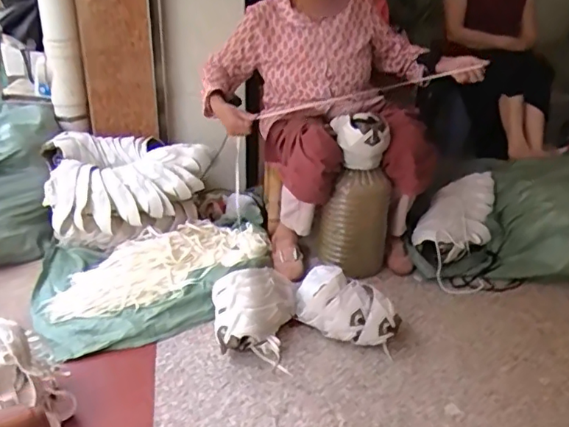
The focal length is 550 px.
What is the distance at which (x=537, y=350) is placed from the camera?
135.1cm

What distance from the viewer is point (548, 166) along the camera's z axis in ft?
5.740

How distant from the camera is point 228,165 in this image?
1700 millimetres

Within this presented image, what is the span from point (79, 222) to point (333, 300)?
2.652 feet

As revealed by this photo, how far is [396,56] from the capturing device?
5.564 feet

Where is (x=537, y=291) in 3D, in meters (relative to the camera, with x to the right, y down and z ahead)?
(0.717, 0.220, 1.568)

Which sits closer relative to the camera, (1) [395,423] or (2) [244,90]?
(1) [395,423]

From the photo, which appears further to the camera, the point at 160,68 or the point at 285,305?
the point at 160,68

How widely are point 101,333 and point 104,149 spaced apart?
672 mm

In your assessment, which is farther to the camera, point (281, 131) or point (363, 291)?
point (281, 131)

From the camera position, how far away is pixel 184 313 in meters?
1.444

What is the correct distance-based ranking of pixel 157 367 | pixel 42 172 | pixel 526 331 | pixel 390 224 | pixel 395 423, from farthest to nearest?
pixel 42 172 > pixel 390 224 > pixel 526 331 > pixel 157 367 > pixel 395 423

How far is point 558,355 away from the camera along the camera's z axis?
134.1 centimetres

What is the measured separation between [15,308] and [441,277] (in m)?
1.195

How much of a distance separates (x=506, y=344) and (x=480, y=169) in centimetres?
69.0

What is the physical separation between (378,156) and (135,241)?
2.446 ft

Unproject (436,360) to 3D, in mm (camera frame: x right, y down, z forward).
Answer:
(361, 348, 1312)

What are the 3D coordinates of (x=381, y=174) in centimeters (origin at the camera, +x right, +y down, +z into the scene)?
(25.8, -10.4, 146.9)

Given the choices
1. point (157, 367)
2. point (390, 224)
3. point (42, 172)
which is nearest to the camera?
point (157, 367)

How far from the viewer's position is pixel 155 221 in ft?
5.341

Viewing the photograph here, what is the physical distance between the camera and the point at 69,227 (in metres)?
1.655

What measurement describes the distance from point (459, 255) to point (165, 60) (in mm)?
1058

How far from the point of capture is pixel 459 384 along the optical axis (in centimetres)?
124.4
